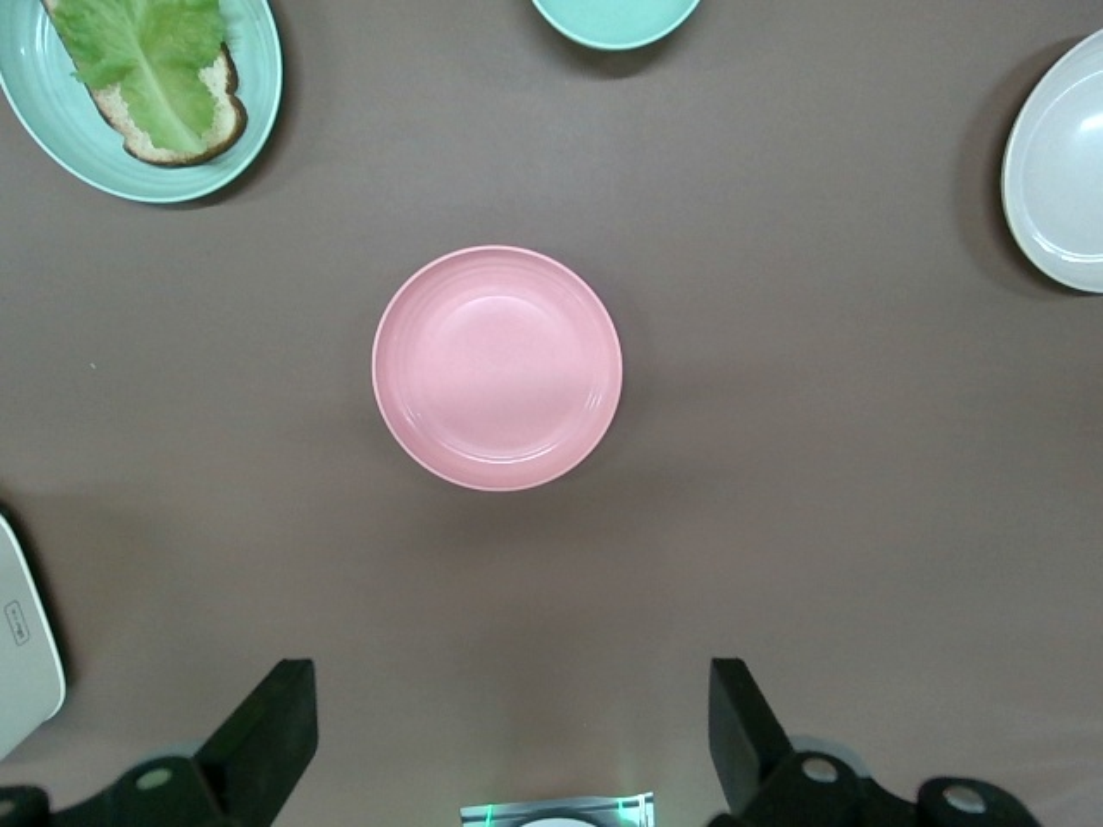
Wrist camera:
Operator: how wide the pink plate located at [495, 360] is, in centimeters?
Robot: 19.7 cm
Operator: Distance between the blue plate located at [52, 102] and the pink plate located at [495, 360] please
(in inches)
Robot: 14.6 in
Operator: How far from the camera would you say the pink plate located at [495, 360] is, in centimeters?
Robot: 54.8 cm
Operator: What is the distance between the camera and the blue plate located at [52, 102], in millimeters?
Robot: 483 mm
